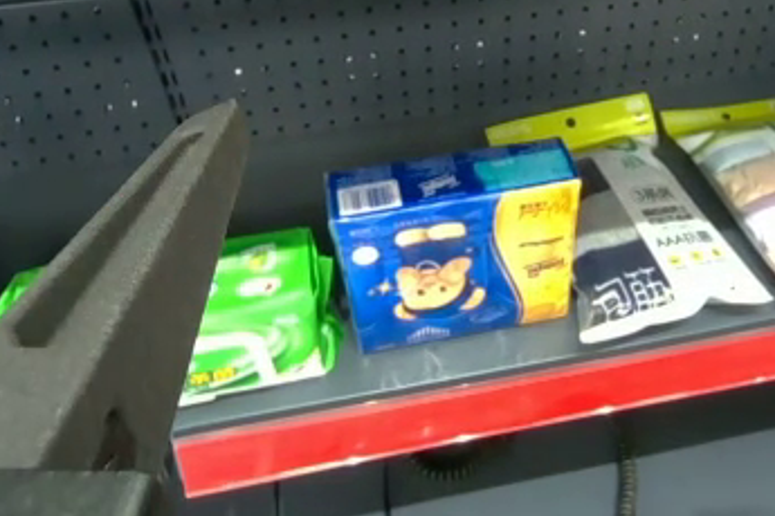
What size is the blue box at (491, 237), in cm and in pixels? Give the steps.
True size ≈ 15.7 cm
Edges: (341, 264), (576, 223)
Size in the image = √((576 - 341)² + (264 - 223)²) = 239 px
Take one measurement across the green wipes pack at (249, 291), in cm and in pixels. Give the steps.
True size ≈ 10.3 cm
Edges: (241, 236), (264, 385)
Size in the image = √((264 - 241)² + (385 - 236)²) = 151 px
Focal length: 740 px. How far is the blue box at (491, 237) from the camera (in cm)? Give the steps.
Depth = focal length · true size / size in the image = 740 · 15.7 / 239 = 48.6 cm
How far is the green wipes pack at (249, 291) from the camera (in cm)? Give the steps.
Depth = focal length · true size / size in the image = 740 · 10.3 / 151 = 50.5 cm
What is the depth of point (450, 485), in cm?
82.9
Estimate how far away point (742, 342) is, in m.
0.546
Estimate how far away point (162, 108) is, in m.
0.621
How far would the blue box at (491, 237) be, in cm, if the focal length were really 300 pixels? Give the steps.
Depth = focal length · true size / size in the image = 300 · 15.7 / 239 = 19.7 cm
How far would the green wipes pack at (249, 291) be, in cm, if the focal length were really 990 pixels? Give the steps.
Depth = focal length · true size / size in the image = 990 · 10.3 / 151 = 67.5 cm
